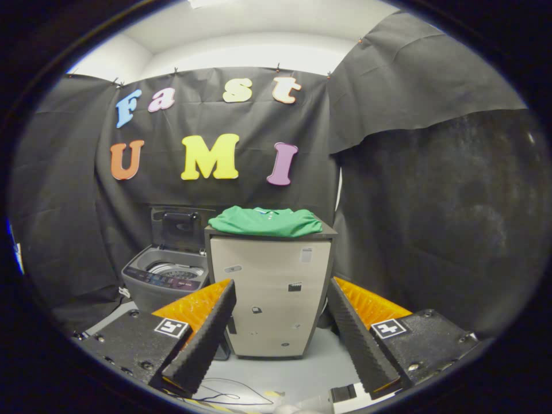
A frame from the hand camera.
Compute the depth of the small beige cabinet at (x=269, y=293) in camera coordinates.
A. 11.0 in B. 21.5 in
B. 21.5 in
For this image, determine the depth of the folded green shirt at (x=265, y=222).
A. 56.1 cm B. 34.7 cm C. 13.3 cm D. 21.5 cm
A. 56.1 cm
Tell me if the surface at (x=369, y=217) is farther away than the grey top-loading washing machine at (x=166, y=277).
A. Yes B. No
A. Yes
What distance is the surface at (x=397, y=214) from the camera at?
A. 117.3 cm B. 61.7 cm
B. 61.7 cm
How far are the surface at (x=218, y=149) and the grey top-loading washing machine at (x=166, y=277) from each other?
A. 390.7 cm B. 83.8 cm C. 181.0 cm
B. 83.8 cm
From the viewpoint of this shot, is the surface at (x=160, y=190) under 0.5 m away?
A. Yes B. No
B. No
